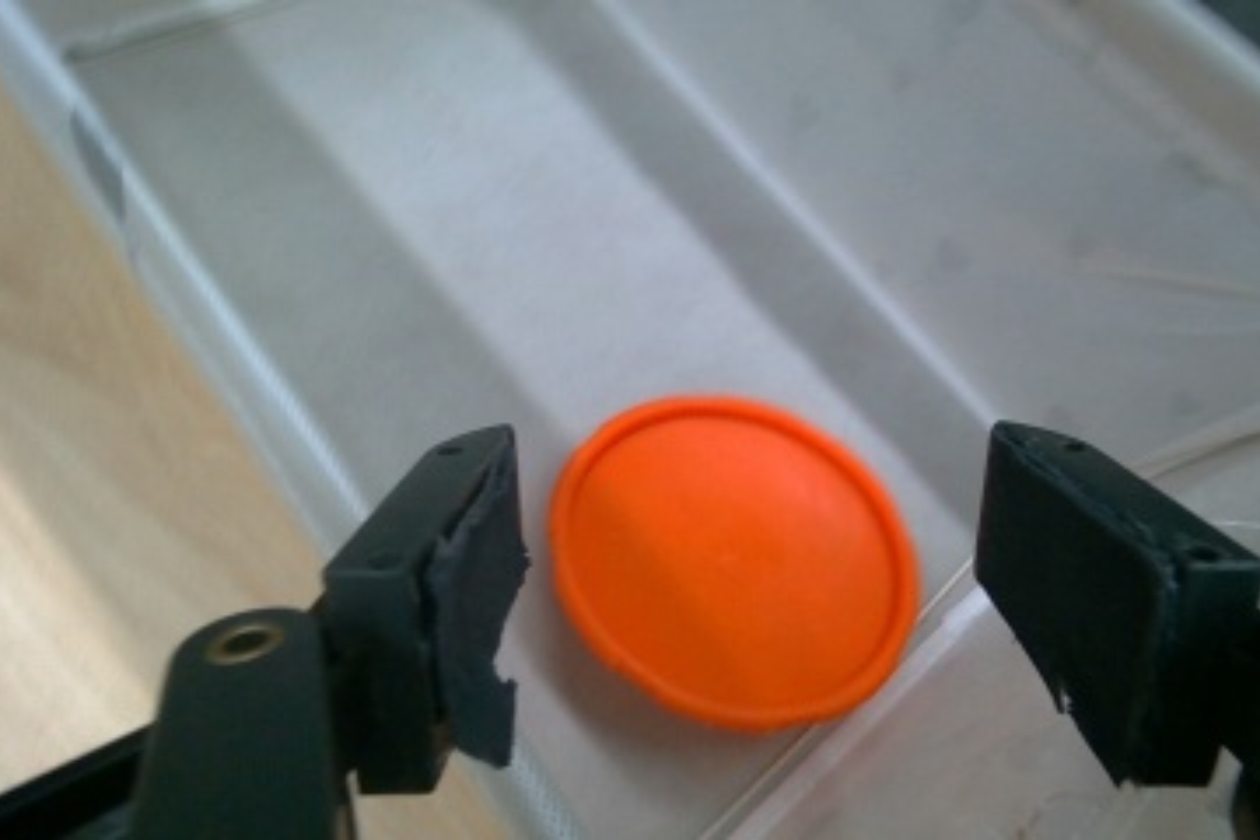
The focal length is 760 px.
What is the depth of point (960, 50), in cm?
29.6
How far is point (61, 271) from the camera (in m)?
0.319
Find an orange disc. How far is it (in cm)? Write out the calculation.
Location: (736, 558)
Endpoints: (576, 453), (890, 670)
Apparent size = √((890 - 576)² + (670 - 453)²) = 382 px
Real size ≈ 14.5 cm
Distance = focal length · real size / apparent size = 760 · 14.5 / 382 = 28.8 cm
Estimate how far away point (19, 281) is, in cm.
31.4
